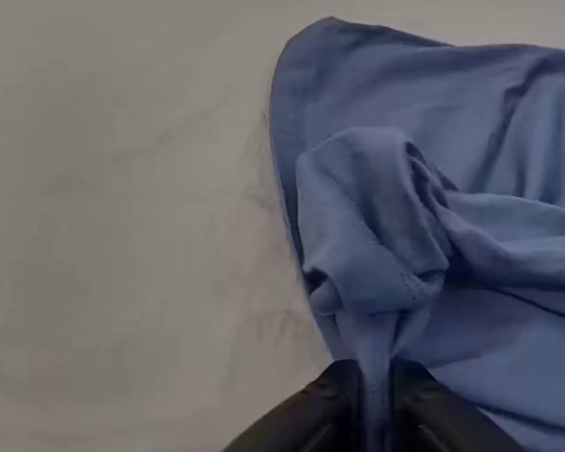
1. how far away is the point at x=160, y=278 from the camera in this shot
Roughly 17.5 centimetres.
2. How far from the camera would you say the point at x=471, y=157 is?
Roughly 18.6 centimetres.
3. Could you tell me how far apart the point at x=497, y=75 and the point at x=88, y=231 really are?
Roughly 27.1 centimetres.
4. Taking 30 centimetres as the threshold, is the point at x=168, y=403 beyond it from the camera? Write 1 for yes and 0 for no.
0
